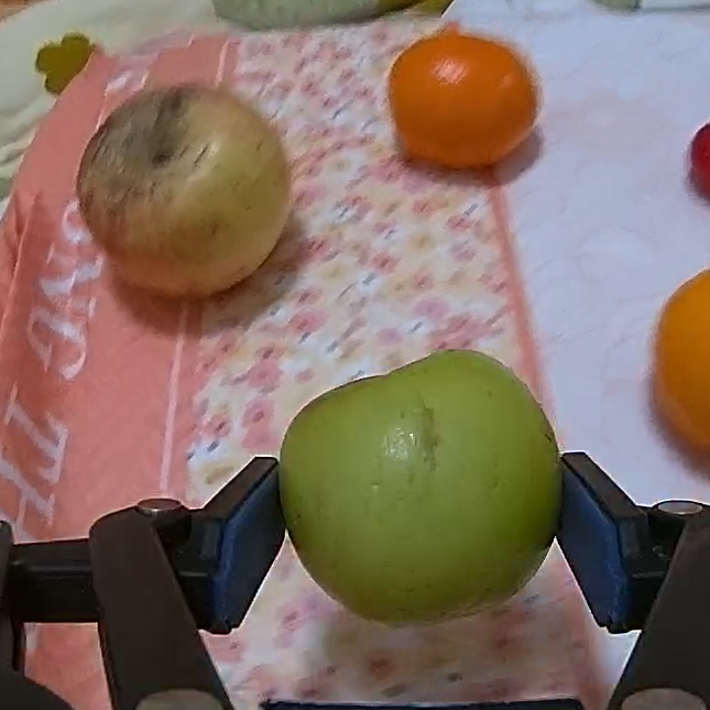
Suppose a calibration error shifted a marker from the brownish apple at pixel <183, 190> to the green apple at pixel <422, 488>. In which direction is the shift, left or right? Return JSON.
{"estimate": "right"}
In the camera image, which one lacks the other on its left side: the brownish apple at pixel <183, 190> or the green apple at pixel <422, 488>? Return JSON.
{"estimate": "the brownish apple"}
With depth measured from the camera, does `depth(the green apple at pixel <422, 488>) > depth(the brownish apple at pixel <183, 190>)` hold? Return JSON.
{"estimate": "no"}
